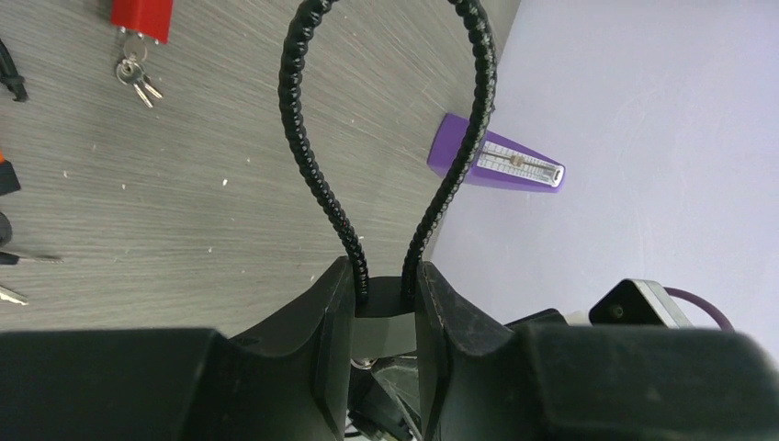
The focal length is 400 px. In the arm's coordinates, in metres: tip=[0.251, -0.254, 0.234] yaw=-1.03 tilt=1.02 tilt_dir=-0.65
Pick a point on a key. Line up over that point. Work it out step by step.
Key: pixel (130, 75)
Spot straight below the gripper: (381, 270)
Offset right in the picture ≈ 0.035 m (measured parallel to the ground, though from here the point appears left of the landing spot)
Offset up in the picture ≈ 0.041 m
Picture right, in the arm's axes = (cos(yaw), sin(yaw)) = (cos(-1.03), sin(-1.03)) = (0.515, -0.857)
Picture up, in the arm's axes = (-sin(yaw), cos(yaw)) = (0.857, 0.515)
Move = offset right × picture right + offset up × picture up = 0.035 × (0.515, -0.857) + 0.041 × (0.857, 0.515) = (0.053, -0.009) m
Target = tip + move = (0.251, -0.254) + (0.053, -0.009) = (0.304, -0.263) m
Length of the move = √(0.053² + (-0.009)²) = 0.054 m
Lined up to begin with (within 0.02 m)? 0.054 ≥ 0.02, so no
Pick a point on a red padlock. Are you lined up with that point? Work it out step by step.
Red padlock: pixel (147, 25)
Spot straight below the gripper: (381, 270)
Offset right in the picture ≈ 0.041 m (measured parallel to the ground, though from here the point appears left of the landing spot)
Offset up in the picture ≈ 0.071 m
Picture right, in the arm's axes = (cos(yaw), sin(yaw)) = (cos(-1.03), sin(-1.03)) = (0.515, -0.857)
Picture up, in the arm's axes = (-sin(yaw), cos(yaw)) = (0.857, 0.515)
Move = offset right × picture right + offset up × picture up = 0.041 × (0.515, -0.857) + 0.071 × (0.857, 0.515) = (0.082, 0.001) m
Target = tip + move = (0.251, -0.254) + (0.082, 0.001) = (0.333, -0.253) m
Length of the move = √(0.082² + 0.001²) = 0.082 m
Lined up (within 0.02 m)? 0.082 ≥ 0.02, so no
